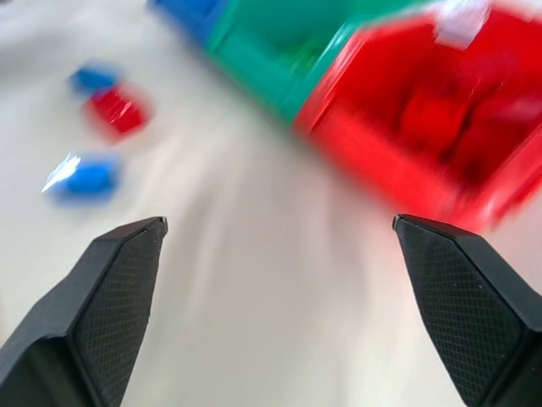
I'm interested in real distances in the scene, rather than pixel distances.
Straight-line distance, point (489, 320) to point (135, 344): 3 inches.
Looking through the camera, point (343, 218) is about 8 inches away.
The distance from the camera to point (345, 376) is 6 inches.
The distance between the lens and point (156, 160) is 10 inches.
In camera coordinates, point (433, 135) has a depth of 8 inches.
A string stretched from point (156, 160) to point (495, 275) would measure 9 inches.
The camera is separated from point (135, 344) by 3 inches.
